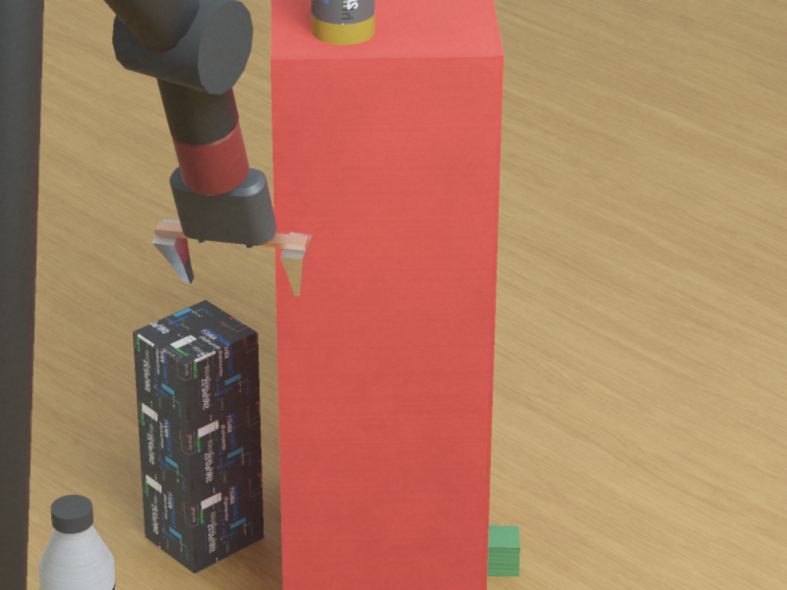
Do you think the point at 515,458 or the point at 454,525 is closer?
the point at 454,525

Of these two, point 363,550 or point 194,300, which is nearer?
point 363,550

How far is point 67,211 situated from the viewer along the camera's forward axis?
243.1 cm

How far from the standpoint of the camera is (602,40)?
2.783m

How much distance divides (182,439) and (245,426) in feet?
0.190

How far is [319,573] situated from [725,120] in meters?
0.989

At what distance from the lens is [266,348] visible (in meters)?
2.214

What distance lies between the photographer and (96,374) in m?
2.175

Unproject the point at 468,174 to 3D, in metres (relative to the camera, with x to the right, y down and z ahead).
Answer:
(0.051, -0.082, 1.637)

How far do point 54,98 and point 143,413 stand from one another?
832 millimetres

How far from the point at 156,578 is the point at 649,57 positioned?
107.8cm

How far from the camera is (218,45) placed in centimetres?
145.8

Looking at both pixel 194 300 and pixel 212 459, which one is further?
pixel 194 300

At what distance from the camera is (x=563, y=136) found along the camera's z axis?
257.8 centimetres

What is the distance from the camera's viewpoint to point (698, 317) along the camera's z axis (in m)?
2.264

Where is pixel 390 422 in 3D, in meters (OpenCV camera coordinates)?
(-0.002, 0.092, 1.740)

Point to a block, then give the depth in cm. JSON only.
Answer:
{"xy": [504, 551], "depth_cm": 191.2}

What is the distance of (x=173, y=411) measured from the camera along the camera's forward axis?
185.8 cm
